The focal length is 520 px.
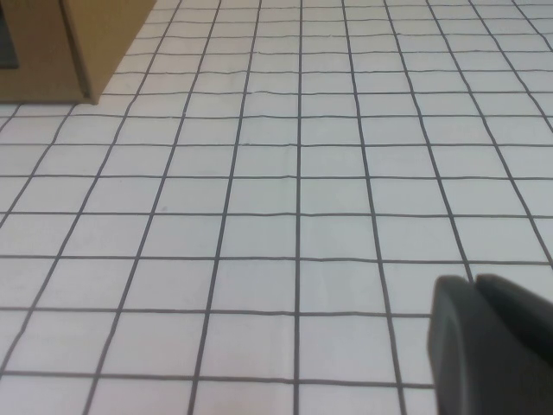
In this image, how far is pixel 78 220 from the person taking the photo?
336mm

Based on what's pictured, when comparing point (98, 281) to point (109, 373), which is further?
point (98, 281)

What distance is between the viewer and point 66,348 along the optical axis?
0.26 m

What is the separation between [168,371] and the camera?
0.25m

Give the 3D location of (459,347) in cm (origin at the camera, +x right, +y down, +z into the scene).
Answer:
(3.4, 2.4, 9.4)

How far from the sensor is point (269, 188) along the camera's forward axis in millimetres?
352

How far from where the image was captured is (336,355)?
0.25 meters

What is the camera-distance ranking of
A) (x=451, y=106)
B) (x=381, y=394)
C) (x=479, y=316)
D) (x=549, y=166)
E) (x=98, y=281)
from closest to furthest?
(x=479, y=316) < (x=381, y=394) < (x=98, y=281) < (x=549, y=166) < (x=451, y=106)

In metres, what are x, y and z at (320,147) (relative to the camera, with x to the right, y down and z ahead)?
(0.038, -0.049, 0.385)

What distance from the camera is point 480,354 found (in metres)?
0.08

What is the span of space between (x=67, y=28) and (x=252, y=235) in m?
0.22

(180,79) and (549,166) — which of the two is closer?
(549,166)

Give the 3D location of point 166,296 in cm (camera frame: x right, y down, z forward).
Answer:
(-5.6, 4.6, 28.5)

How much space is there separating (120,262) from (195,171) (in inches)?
3.67

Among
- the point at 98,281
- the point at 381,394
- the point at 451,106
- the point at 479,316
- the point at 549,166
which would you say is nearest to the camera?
the point at 479,316

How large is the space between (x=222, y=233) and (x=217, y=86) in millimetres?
189

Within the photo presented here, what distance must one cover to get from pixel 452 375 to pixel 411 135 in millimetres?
313

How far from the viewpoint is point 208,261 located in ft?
1.00

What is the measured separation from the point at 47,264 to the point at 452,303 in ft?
0.87

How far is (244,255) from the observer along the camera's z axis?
306mm

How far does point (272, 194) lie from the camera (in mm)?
347

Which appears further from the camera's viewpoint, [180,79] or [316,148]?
[180,79]

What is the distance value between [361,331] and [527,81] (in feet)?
0.99
